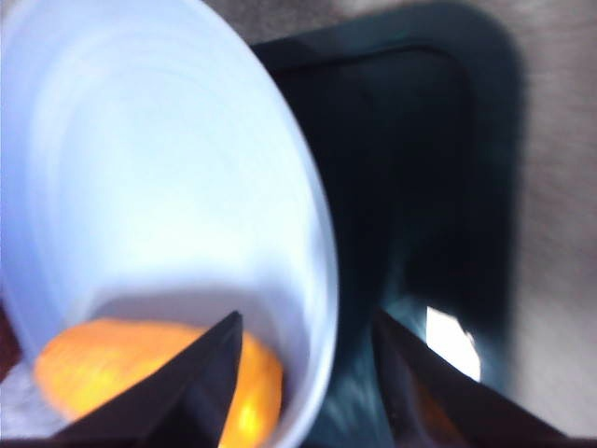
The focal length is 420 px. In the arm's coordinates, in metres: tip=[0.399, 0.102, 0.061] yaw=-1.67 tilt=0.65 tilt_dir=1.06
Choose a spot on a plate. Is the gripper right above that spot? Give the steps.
Plate: at (321, 280)
Going straight down, the gripper lands at: (356, 299)
Gap right in the picture: about -0.009 m
Gap up in the picture: about 0.007 m
Picture right, in the arm's axes = (cos(yaw), sin(yaw)) = (cos(-1.67), sin(-1.67)) = (-0.099, -0.995)
Picture up, in the arm's axes = (-sin(yaw), cos(yaw)) = (0.995, -0.099)
Move = gap right * picture right + gap up * picture up = -0.009 * (-0.099, -0.995) + 0.007 * (0.995, -0.099) = (0.008, 0.008) m
New position = tip + move = (0.399, 0.102) + (0.008, 0.008) = (0.407, 0.110) m
Length of the move = sqrt(0.008^2 + 0.008^2) = 0.011 m
Lined up (within 0.02 m)? 0.011 < 0.02, so yes
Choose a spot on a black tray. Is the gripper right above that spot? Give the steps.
Black tray: at (420, 167)
Going straight down, the gripper lands at: (356, 299)
Gap right in the picture: about 0.021 m
Gap up in the picture: about 0.046 m
Picture right, in the arm's axes = (cos(yaw), sin(yaw)) = (cos(-1.67), sin(-1.67)) = (-0.099, -0.995)
Picture up, in the arm's axes = (-sin(yaw), cos(yaw)) = (0.995, -0.099)
Move = gap right * picture right + gap up * picture up = 0.021 * (-0.099, -0.995) + 0.046 * (0.995, -0.099) = (0.044, -0.025) m
New position = tip + move = (0.399, 0.102) + (0.044, -0.025) = (0.443, 0.077) m
Length of the move = sqrt(0.044^2 + (-0.025)^2) = 0.051 m
Lined up (within 0.02 m)? 0.051 >= 0.02, so no
